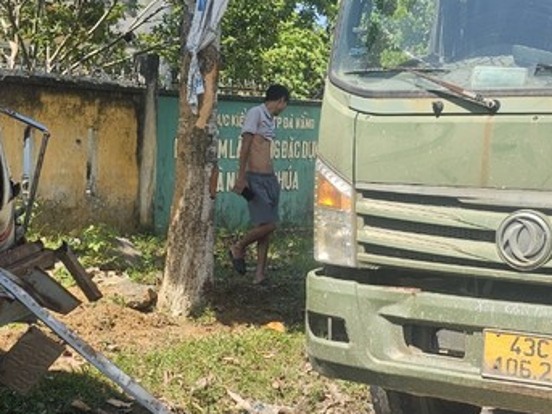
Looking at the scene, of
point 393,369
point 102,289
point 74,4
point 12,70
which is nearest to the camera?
point 393,369

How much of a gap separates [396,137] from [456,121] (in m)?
0.26

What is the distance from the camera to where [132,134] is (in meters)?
10.1

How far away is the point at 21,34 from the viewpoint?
41.9ft

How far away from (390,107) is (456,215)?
21.7 inches

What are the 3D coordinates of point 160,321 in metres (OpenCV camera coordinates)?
(-0.80, 0.79, 7.08)

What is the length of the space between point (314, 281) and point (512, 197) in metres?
0.95

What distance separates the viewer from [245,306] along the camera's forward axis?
25.7 feet

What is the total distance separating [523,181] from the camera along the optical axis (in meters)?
4.04

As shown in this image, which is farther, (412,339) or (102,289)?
(102,289)

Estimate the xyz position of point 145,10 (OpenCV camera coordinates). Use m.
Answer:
(-1.91, -2.87, 14.81)

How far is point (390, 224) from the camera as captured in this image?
435cm

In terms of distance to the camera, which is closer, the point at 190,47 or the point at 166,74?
the point at 190,47

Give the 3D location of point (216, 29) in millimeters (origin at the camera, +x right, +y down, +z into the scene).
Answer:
(-402, -1194, 6858)

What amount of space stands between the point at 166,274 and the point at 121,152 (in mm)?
3061

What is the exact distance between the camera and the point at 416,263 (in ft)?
14.0

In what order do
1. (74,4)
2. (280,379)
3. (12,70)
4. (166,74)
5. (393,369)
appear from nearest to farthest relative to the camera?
(393,369)
(280,379)
(12,70)
(166,74)
(74,4)

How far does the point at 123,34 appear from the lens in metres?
13.6

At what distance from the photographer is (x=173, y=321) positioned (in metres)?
7.13

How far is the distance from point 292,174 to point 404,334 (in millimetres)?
8409

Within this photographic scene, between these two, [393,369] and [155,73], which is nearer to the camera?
[393,369]

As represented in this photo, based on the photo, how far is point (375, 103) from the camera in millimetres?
4418

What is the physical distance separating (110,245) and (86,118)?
4.48ft
